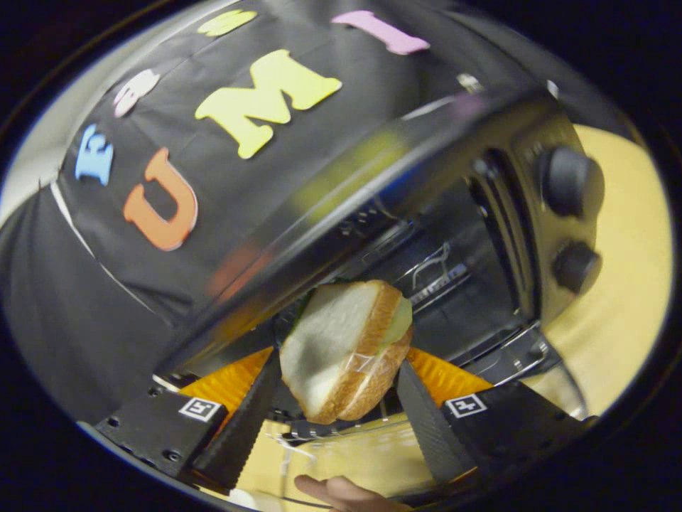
- true distance the spot at x=203, y=326 to the spot at x=170, y=380 (centimetres): 9.6
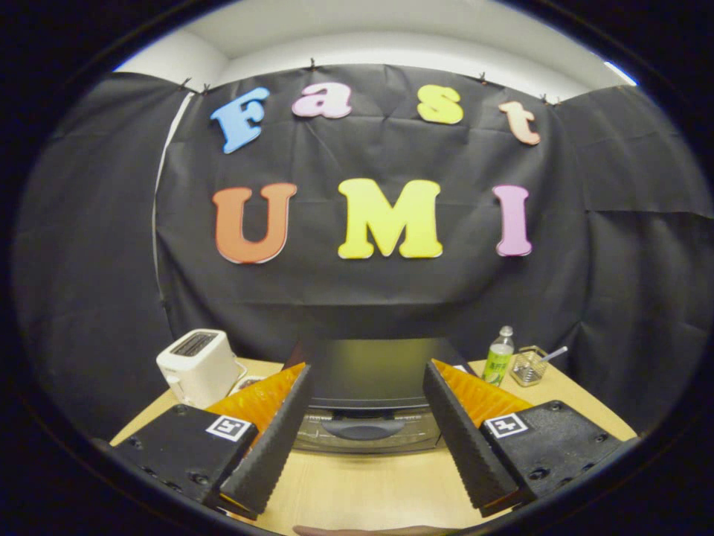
- true distance the spot at x=442, y=284 to the green-labelled bottle at x=498, y=357 (centimetres): 34.7
